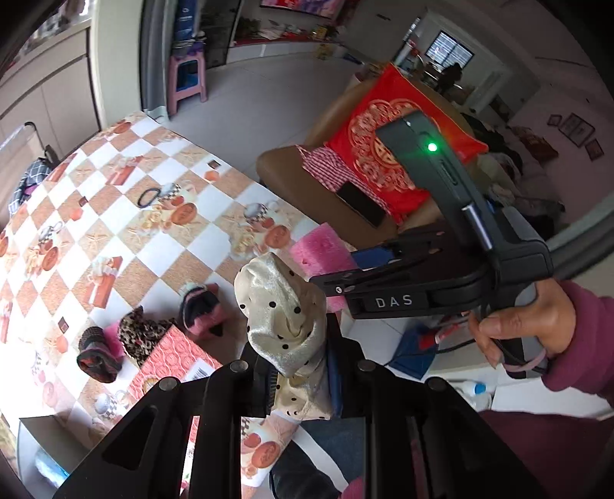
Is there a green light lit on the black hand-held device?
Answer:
Yes, it is lit.
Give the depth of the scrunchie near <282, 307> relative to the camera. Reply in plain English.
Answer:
The scrunchie near <282, 307> sits about 7.9 centimetres away.
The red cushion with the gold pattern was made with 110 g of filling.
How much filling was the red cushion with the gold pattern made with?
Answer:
110 g
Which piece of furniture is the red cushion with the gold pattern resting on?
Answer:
The brown sofa
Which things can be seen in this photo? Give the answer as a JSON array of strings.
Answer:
["table with checkered tablecloth", "cream polka-dot fabric", "leopard-print scrunchie", "pink patterned box", "black hand-held gripper", "hand", "red cushion", "brown sofa", "phone", "pink stool"]
